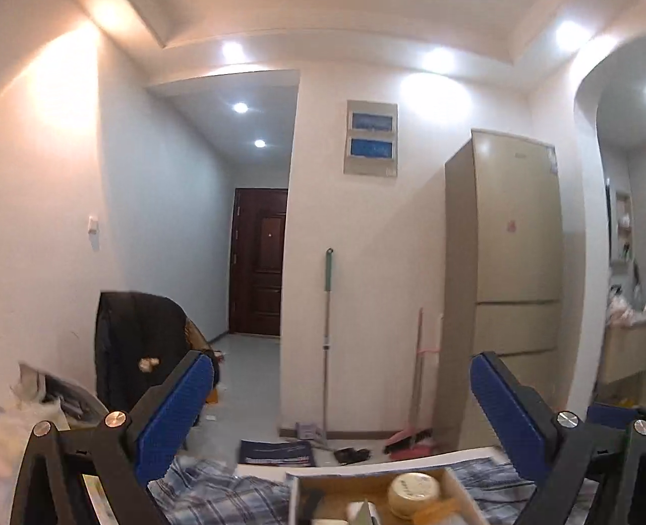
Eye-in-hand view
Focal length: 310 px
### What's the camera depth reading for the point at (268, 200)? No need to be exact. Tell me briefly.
Close to 4.5 m.

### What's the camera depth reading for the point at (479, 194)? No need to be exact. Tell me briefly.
Close to 1.3 m.

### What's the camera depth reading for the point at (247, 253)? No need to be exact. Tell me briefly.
Close to 4.5 m.

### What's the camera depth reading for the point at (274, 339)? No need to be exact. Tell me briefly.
Close to 4.4 m.

